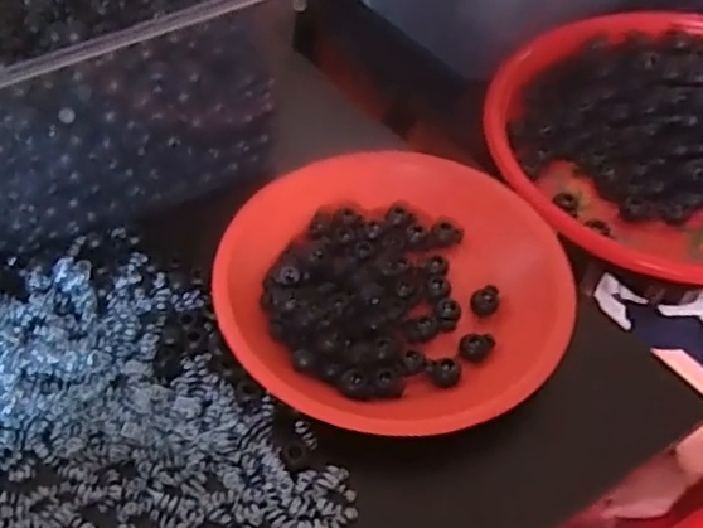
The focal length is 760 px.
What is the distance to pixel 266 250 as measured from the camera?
469 millimetres

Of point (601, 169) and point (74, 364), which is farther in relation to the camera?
point (601, 169)

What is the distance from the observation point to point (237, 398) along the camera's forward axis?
15.90 inches

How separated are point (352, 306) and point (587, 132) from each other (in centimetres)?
22.8

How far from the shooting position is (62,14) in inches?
17.86

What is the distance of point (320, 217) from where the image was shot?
0.491 m

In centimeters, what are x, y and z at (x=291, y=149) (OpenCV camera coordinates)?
(-5.1, -8.9, 61.1)

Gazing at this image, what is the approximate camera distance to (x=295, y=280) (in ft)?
1.461

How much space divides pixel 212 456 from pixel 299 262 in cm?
12.6

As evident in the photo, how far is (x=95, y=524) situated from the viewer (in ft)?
1.179

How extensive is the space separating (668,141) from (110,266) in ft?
1.200

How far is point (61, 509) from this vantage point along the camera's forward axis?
361 mm

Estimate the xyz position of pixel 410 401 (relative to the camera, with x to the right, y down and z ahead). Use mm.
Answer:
(29, 75, 419)

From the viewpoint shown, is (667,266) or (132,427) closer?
(132,427)

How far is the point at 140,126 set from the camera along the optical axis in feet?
1.434

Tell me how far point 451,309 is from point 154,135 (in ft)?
0.660

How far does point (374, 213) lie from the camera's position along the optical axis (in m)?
0.498

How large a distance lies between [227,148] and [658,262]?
0.275m

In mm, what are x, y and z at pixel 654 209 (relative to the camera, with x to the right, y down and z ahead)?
(183, -31, 520)
